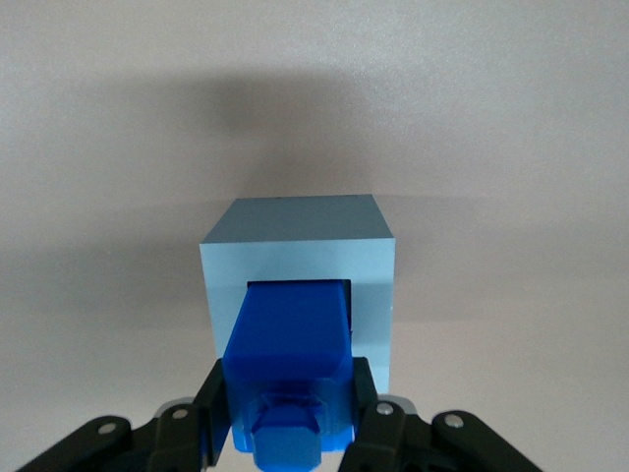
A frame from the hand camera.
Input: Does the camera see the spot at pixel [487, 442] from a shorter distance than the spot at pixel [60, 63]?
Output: Yes
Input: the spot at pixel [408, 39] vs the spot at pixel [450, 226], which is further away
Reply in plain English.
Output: The spot at pixel [450, 226], I'd say.
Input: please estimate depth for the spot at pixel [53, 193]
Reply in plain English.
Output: About 24.9 cm.
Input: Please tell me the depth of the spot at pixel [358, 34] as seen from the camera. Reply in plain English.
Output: I'd estimate 21.9 cm.
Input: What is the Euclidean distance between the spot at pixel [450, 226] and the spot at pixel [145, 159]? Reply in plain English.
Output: 20.6 cm
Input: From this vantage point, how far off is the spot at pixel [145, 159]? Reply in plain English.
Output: It's 24.2 cm away.
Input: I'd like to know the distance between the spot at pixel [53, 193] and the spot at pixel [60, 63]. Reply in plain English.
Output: Around 8.2 cm.
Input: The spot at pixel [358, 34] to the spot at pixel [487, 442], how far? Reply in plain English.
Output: Looks like 21.2 cm.
